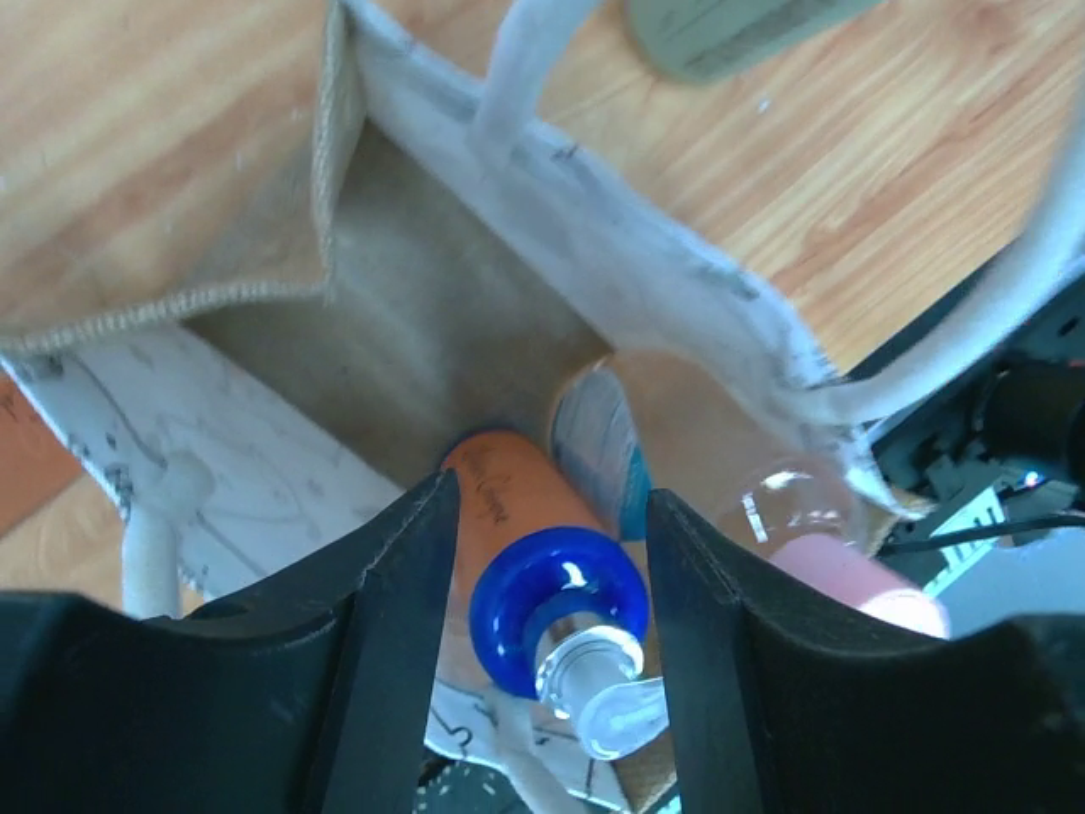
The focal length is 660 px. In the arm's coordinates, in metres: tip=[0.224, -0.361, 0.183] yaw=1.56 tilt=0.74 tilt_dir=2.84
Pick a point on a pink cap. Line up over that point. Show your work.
Pink cap: pixel (819, 560)
Spot straight below the gripper: (464, 390)
Gap right in the image: about 0.063 m
Gap up in the image: about -0.015 m
Image right, in the arm's axes = (cos(yaw), sin(yaw)) = (cos(1.56), sin(1.56)) = (0.011, 1.000)
Image up, in the arm's axes = (-sin(yaw), cos(yaw)) = (-1.000, 0.011)
Move = gap right * image right + gap up * image up = 0.063 * (0.011, 1.000) + (-0.015) * (-1.000, 0.011) = (0.016, 0.063) m
Goal = tip + move = (0.224, -0.361) + (0.016, 0.063) = (0.240, -0.298) m
Length of the move = sqrt(0.016^2 + 0.063^2) = 0.065 m
Lined up already (within 0.02 m)? 0.065 >= 0.02, so no
